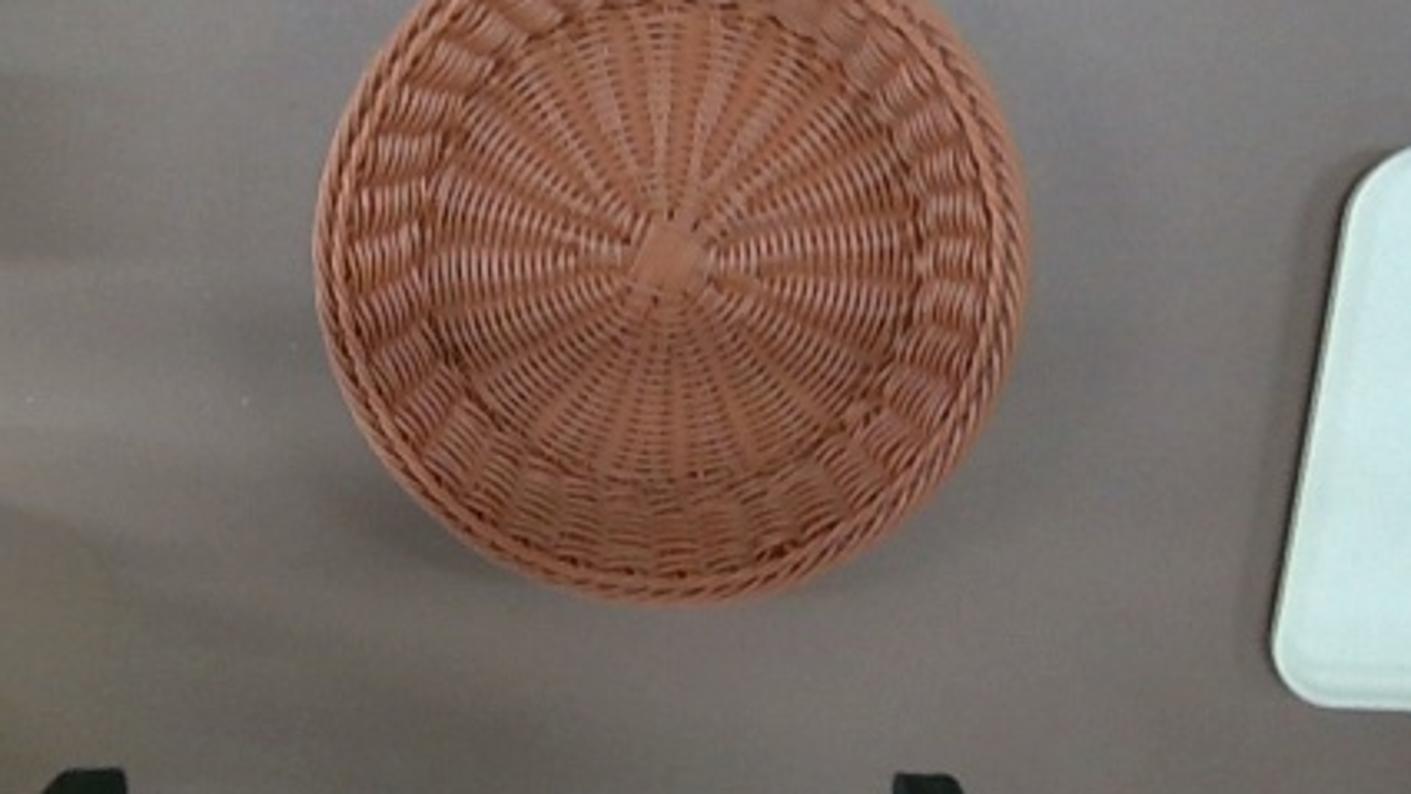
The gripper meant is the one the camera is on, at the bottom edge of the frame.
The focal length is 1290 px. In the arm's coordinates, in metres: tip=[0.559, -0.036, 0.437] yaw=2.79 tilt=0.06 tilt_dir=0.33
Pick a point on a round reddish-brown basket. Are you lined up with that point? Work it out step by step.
Round reddish-brown basket: pixel (668, 244)
Going straight down, the gripper lands at: (628, 303)
Error right in the image ≈ 0.018 m
Error up in the image ≈ 0.027 m
Image right, in the arm's axes = (cos(yaw), sin(yaw)) = (cos(2.79), sin(2.79)) = (-0.939, 0.344)
Image up, in the arm's axes = (-sin(yaw), cos(yaw)) = (-0.344, -0.939)
Move = error right · image right + error up · image up = 0.018 · (-0.939, 0.344) + 0.027 · (-0.344, -0.939) = (-0.026, -0.019) m
Target = tip + move = (0.559, -0.036) + (-0.026, -0.019) = (0.533, -0.055) m
Distance to move = √((-0.026)² + (-0.019)²) = 0.032 m
Lined up (within 0.02 m)? 0.032 ≥ 0.02, so no
